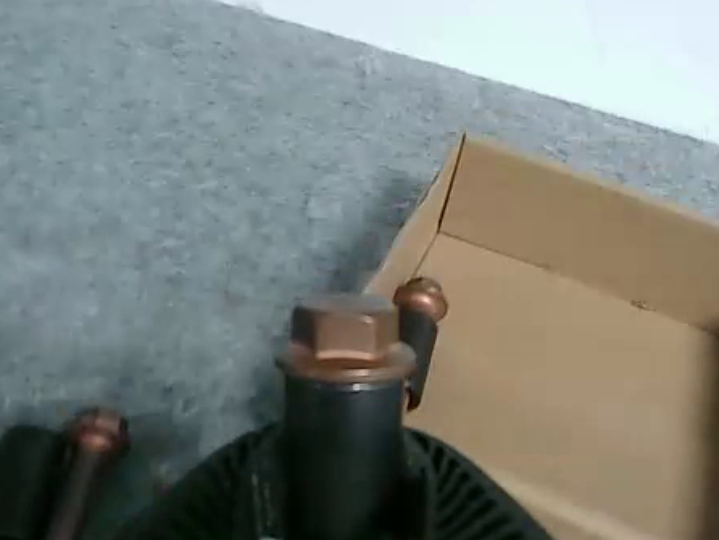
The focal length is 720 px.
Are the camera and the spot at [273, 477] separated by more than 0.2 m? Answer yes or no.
No.

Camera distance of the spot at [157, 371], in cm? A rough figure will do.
26 cm.

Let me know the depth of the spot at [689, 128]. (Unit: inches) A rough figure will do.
16 in.

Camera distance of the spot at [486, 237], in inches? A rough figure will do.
13 in.

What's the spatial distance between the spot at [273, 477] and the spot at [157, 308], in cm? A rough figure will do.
18 cm.

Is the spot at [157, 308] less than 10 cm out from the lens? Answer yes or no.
No.

